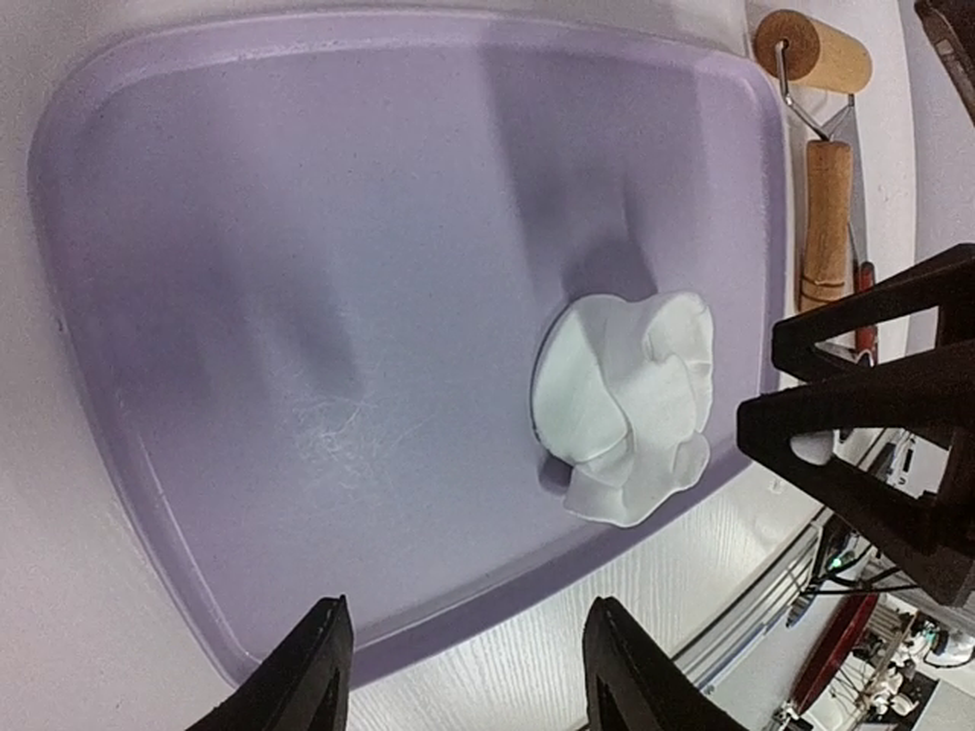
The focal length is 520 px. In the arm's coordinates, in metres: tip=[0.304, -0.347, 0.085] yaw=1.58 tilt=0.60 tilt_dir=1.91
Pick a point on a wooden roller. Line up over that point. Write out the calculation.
Wooden roller: pixel (827, 60)
Going straight down, the gripper lands at: (341, 468)
Gap right in the picture ~ 0.234 m
Gap up in the picture ~ 0.170 m
Picture right, in the arm's axes = (cos(yaw), sin(yaw)) = (cos(1.58), sin(1.58)) = (-0.009, 1.000)
Picture up, in the arm's axes = (-sin(yaw), cos(yaw)) = (-1.000, -0.009)
Move = gap right * picture right + gap up * picture up = 0.234 * (-0.009, 1.000) + 0.170 * (-1.000, -0.009) = (-0.172, 0.232) m
Goal = tip + move = (0.304, -0.347) + (-0.172, 0.232) = (0.132, -0.115) m
Length of the move = sqrt((-0.172)**2 + 0.232**2) = 0.289 m
Lined up before moving (within 0.02 m)? 0.289 >= 0.02, so no
